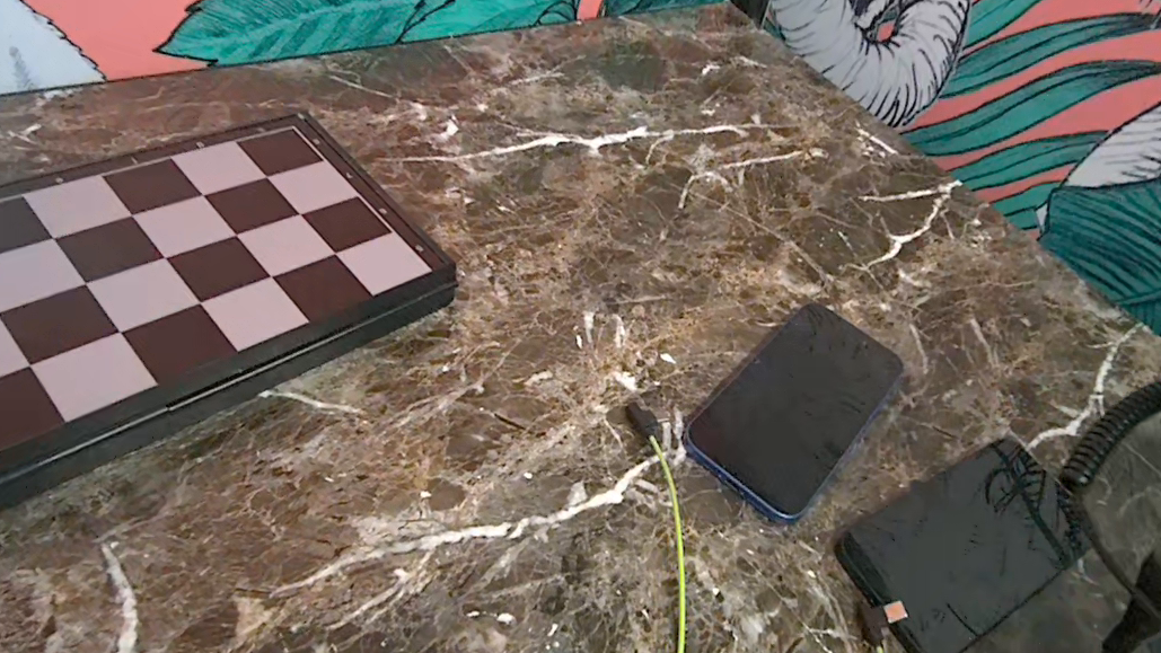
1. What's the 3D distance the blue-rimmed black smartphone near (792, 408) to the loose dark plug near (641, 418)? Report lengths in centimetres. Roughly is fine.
9
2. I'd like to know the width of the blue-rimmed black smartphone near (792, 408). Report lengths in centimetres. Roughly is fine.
7
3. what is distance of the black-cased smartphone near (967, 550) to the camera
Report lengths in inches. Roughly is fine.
15
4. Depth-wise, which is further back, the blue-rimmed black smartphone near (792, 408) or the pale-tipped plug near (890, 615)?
blue-rimmed black smartphone
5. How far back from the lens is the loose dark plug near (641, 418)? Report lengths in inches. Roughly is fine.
15
